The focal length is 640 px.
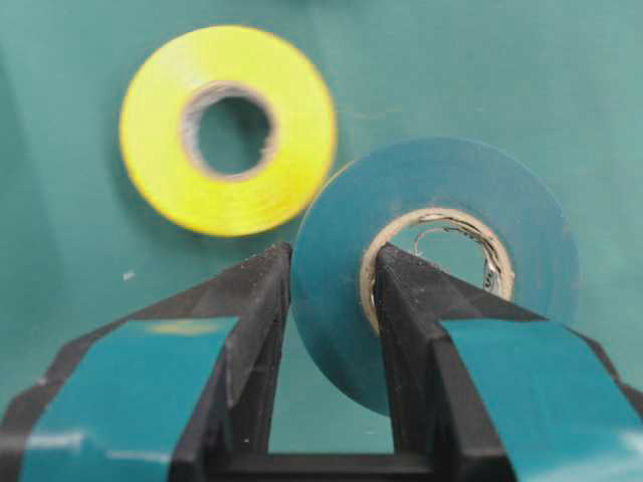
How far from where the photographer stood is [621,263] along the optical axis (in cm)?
24.2

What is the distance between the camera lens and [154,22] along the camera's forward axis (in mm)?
242

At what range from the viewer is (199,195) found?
224 mm

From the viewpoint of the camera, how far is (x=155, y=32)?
242 millimetres

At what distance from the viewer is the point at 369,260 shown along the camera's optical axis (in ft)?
0.51

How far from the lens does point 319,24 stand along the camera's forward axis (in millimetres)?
243

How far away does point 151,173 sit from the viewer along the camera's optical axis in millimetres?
224

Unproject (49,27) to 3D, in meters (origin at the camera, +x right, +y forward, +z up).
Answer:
(-0.099, 0.242, 0.080)

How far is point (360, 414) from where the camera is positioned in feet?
0.79

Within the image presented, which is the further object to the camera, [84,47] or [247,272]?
[84,47]

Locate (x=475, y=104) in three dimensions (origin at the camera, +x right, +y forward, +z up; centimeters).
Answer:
(6.2, 24.3, 5.0)

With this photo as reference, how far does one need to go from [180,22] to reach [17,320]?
0.422ft

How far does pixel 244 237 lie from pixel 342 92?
6.6 centimetres

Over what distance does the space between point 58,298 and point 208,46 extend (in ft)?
0.36

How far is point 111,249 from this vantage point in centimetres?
24.1

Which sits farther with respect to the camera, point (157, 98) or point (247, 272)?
point (157, 98)

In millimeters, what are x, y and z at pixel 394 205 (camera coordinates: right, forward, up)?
(20, 155, 8)

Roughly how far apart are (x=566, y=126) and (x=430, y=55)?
58 millimetres

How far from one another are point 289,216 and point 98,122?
0.08m

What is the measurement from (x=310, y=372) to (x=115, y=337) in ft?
0.54
